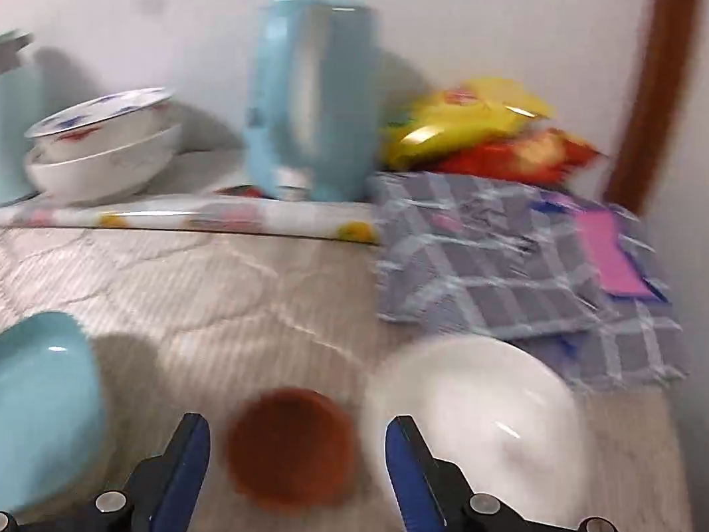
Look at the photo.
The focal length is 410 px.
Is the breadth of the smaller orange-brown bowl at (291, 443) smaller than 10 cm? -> Yes.
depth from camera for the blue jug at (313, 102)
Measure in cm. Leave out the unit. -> 31.8
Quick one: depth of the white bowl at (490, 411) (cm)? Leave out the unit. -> 21.8
